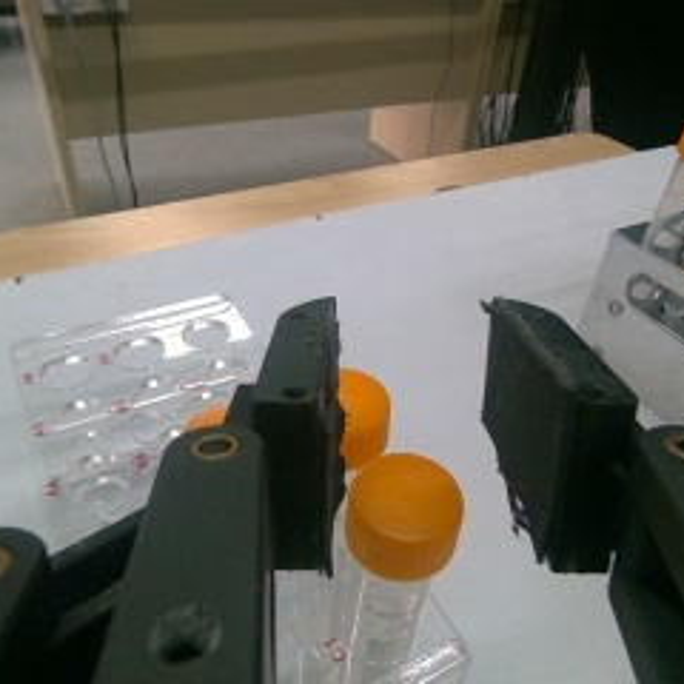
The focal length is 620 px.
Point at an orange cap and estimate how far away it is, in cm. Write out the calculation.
Position in the image: (406, 500)
Endpoints: (388, 576), (418, 457)
Span in pixels = √((418 - 388)² + (576 - 457)²) = 123 px
True span ≈ 2.0 cm
Distance = focal length × true span / span in pixels = 620 × 2.0 / 123 = 10.1 cm
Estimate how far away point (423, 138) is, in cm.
202.0
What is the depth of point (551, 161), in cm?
61.0
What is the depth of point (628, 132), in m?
1.402
